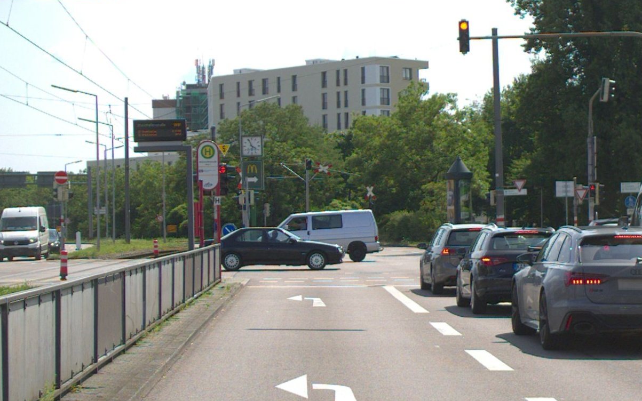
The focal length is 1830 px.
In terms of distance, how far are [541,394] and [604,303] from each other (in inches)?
200

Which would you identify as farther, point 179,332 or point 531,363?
point 179,332

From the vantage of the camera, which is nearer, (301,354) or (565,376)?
(565,376)

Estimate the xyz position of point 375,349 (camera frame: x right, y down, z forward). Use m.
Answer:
(0.62, 1.69, 20.86)

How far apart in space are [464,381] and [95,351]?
3466 mm

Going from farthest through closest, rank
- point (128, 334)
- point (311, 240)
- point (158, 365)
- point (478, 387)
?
point (311, 240) → point (128, 334) → point (158, 365) → point (478, 387)

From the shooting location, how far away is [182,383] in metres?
16.6

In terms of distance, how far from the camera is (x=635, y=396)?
15.6 m

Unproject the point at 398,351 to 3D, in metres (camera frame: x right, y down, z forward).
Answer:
(0.87, 1.68, 20.58)

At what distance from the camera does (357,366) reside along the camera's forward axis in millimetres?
18478

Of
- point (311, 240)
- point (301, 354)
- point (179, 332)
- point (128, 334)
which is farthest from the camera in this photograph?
point (311, 240)

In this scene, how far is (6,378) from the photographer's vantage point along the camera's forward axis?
11308mm

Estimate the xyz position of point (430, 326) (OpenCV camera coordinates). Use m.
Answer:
(1.51, 1.71, 25.03)

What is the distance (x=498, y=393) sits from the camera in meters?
16.0

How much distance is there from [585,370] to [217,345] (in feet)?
15.7

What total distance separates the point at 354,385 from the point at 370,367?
1955mm

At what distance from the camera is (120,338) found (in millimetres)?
17668

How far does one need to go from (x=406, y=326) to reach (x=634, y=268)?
202 inches

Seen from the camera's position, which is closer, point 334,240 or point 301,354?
point 301,354

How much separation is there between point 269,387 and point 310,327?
8.34 metres

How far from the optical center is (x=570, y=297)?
2102 cm

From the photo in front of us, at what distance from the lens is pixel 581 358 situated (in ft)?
64.3

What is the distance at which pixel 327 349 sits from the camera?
20951 millimetres
